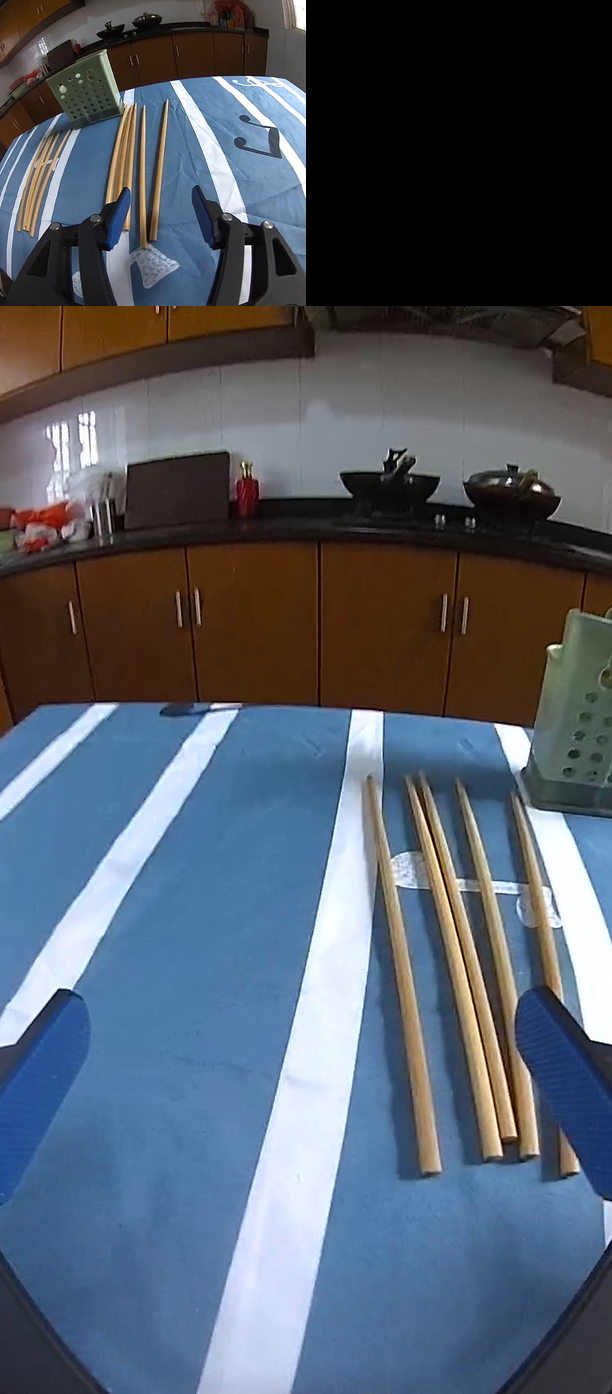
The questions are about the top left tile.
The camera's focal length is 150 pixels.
spatial distance the printed music note @ <274, 142> to the green perforated utensil holder @ <86, 98>: 35 centimetres
the spot at <177, 218> observed depth: 14 centimetres
the spot at <177, 218> → the spot at <158, 51> length: 139 centimetres
the green perforated utensil holder @ <86, 98> distance from viewpoint: 26 centimetres
true distance the spot at <55, 71> to the spot at <241, 42>: 194 centimetres
